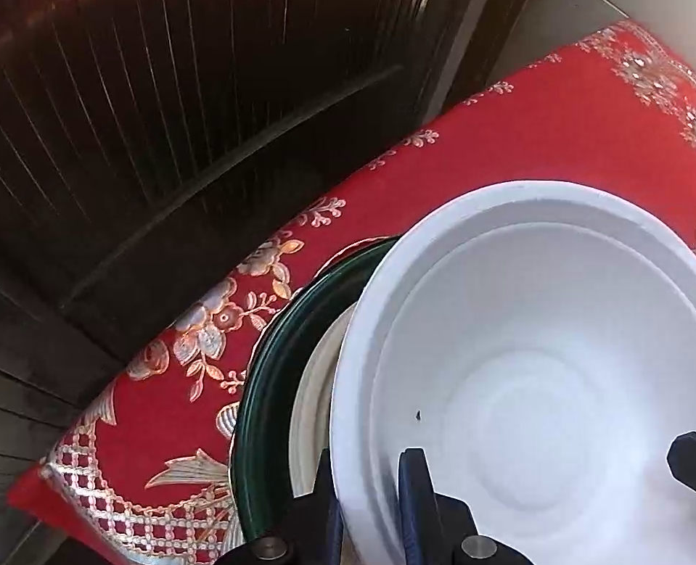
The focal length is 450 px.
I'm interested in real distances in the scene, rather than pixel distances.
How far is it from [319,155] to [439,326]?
59.4cm

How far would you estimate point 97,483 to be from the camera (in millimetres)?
176

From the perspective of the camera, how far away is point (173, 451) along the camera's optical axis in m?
0.189

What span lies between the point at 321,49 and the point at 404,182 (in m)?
0.318

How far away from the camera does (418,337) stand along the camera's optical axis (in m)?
0.132

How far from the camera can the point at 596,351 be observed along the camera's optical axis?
152 millimetres

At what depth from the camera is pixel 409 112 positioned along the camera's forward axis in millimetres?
810

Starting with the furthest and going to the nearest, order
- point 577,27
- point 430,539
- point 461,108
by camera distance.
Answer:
point 577,27 > point 461,108 > point 430,539

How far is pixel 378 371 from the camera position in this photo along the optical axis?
113 millimetres

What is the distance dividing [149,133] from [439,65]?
21.35 inches

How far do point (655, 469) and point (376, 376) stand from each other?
0.121 m

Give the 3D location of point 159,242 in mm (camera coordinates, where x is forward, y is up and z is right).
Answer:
(517, 55, -231)

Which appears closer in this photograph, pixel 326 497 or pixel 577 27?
pixel 326 497

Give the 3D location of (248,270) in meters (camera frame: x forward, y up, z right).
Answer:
(0.232, 0.007, -0.052)

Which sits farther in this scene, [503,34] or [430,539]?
[503,34]

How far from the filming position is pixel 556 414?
0.488 ft

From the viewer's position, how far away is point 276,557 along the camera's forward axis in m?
0.069

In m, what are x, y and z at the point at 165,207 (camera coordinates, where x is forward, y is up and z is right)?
(0.484, 0.093, -0.210)

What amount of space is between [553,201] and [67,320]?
0.504 m

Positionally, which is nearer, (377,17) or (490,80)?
(377,17)

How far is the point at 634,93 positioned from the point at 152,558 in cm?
56.4

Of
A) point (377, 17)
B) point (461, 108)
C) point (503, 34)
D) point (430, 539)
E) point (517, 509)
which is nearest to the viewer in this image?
point (430, 539)

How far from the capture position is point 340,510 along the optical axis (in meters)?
0.091
